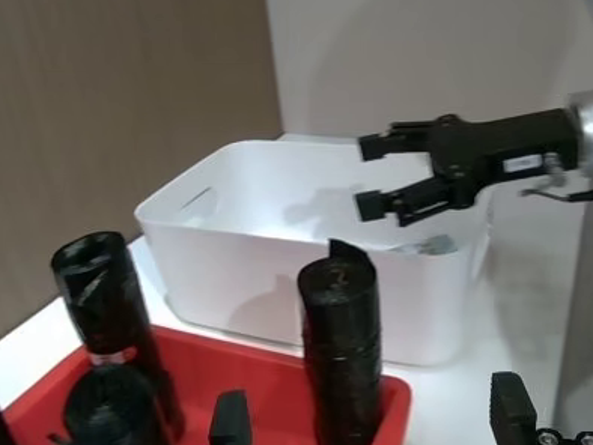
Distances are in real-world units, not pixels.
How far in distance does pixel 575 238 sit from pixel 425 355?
27.6cm

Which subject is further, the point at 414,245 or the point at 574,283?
the point at 414,245

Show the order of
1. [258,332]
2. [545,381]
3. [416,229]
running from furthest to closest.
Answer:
[416,229]
[258,332]
[545,381]

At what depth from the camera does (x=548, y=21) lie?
2.494 feet

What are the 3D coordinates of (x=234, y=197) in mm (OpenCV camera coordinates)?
(-68, -28, 673)

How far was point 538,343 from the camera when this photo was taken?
19.55 inches

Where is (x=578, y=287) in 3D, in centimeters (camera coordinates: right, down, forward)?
(46.5, 10.8, 94.2)

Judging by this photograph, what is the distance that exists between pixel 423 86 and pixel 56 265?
655 millimetres

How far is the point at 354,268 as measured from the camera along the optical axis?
0.323 metres

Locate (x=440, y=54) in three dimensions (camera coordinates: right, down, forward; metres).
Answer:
(0.211, -0.245, 0.847)

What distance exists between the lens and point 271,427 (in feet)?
1.437

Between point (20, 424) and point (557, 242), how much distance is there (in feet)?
1.742

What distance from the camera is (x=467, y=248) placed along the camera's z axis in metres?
0.436

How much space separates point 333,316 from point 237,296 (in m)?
0.224

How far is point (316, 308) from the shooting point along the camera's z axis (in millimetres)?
303

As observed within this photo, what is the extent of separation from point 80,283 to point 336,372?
0.161 m

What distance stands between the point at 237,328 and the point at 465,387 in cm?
20.4

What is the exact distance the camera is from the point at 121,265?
378 millimetres

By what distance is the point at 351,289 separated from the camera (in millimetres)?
308

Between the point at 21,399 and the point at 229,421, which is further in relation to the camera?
the point at 21,399

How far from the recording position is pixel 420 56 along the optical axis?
33.89 inches

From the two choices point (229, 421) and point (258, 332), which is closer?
point (229, 421)

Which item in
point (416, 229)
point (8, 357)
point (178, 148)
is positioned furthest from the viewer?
point (178, 148)
